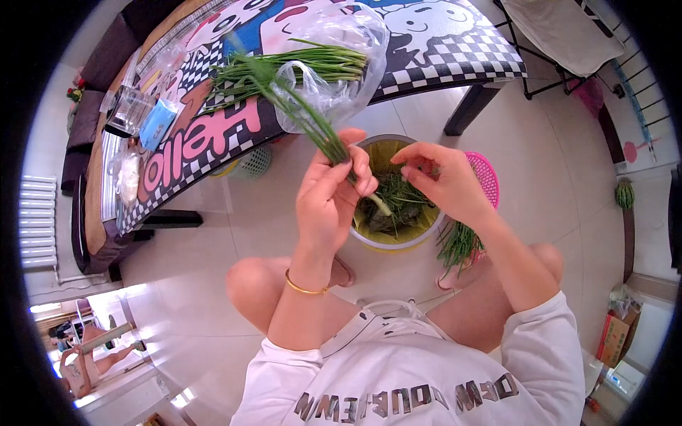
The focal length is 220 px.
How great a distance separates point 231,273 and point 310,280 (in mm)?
168

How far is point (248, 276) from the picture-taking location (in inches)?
12.20

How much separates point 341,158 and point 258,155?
0.59 metres

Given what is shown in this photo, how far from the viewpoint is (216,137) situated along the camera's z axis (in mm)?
359

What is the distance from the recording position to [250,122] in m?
0.35

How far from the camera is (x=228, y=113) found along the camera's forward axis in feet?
1.17

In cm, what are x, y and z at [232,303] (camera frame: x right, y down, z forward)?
(-19.8, 14.1, 30.5)

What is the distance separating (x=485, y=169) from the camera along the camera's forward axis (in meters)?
0.67

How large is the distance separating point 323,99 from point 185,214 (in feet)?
3.11

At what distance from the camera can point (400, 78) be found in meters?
0.32

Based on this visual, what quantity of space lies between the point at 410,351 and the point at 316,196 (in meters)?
0.28

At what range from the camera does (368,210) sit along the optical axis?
2.087 ft

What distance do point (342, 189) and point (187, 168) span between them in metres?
0.38

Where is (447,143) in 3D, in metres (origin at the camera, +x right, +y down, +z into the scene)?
(0.373, -0.294, 0.758)

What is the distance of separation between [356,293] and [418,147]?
615 mm

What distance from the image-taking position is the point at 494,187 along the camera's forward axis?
662mm

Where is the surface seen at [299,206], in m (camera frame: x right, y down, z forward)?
(-0.054, -0.013, 0.221)

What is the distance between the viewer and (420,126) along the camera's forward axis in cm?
125.3
